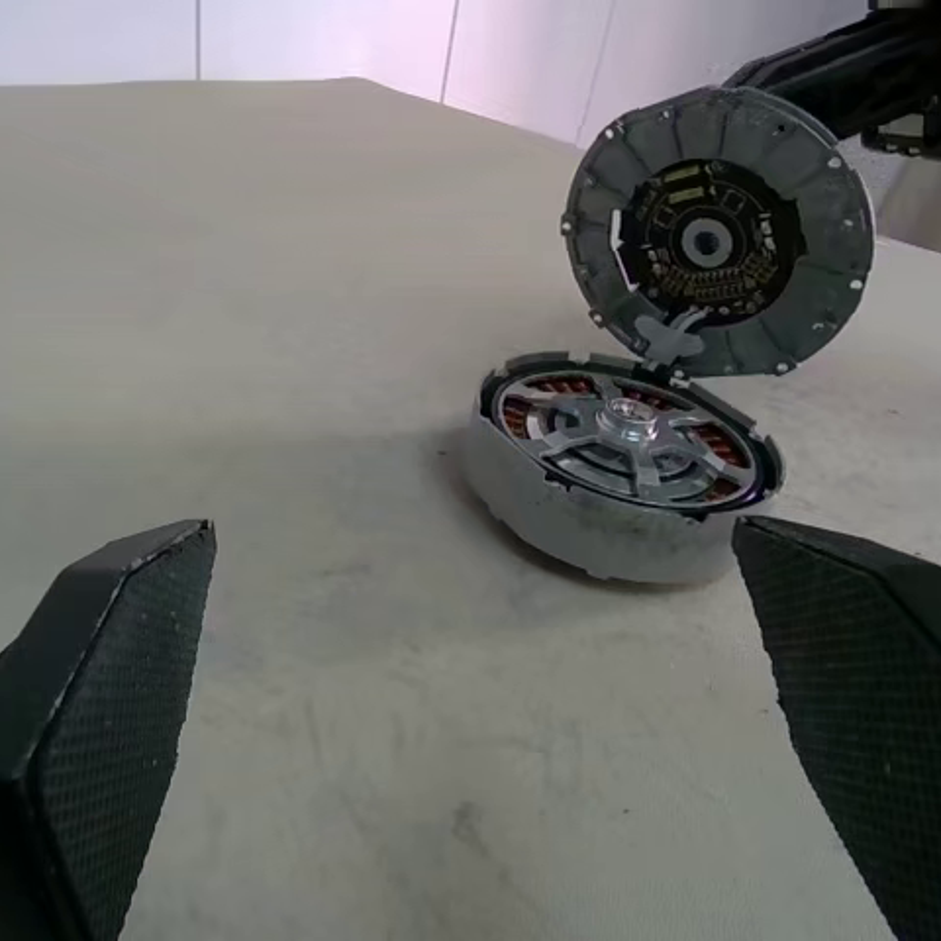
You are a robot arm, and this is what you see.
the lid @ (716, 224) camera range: 21.7 centimetres
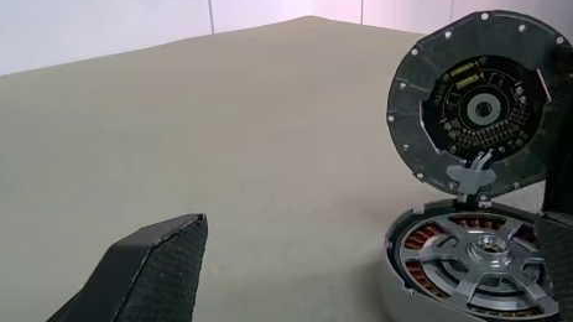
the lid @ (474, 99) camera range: 19.8 centimetres
